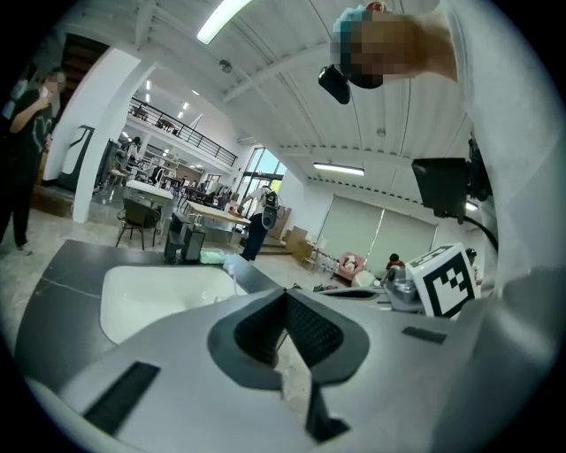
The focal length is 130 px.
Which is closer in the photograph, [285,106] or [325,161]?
[285,106]

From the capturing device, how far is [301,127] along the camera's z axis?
1.70 metres

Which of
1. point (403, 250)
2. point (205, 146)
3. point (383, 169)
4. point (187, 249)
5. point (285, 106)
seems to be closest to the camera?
point (187, 249)

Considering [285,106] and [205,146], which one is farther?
[205,146]

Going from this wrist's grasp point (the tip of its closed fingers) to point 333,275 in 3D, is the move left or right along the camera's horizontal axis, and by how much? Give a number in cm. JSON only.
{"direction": "right", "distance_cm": 110.9}

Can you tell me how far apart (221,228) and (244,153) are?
2.95 meters

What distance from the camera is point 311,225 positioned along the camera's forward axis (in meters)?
3.40

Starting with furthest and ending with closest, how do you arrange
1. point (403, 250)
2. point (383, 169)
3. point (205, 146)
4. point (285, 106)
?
point (205, 146) → point (403, 250) → point (383, 169) → point (285, 106)

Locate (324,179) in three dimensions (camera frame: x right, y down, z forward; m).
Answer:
(1.044, -1.247, 3.265)

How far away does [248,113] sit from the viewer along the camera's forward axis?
66.22 inches

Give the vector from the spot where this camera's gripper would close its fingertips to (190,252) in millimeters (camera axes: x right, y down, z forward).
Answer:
(-296, 25, 251)

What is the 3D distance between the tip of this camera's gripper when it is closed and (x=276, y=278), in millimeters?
1950

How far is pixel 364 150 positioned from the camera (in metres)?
1.59

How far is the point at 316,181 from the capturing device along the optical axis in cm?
344.6

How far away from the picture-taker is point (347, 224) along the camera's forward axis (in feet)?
9.92

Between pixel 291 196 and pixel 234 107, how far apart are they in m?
2.61

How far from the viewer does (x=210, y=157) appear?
11.492ft

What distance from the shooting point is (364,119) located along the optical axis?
108.7cm

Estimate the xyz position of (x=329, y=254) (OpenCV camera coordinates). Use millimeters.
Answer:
(1119, 666, 3141)

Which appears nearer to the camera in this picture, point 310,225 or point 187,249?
point 187,249

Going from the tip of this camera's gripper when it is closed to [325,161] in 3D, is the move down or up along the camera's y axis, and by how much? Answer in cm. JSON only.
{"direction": "up", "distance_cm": 133.1}

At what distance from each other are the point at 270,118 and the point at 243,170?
263.6cm

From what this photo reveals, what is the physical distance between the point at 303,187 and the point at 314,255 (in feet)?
6.12

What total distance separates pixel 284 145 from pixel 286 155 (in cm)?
20.4

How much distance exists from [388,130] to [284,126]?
4.782 feet

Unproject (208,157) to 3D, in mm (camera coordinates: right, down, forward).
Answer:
(-2294, -2140, 3473)

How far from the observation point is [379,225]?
2.64 m
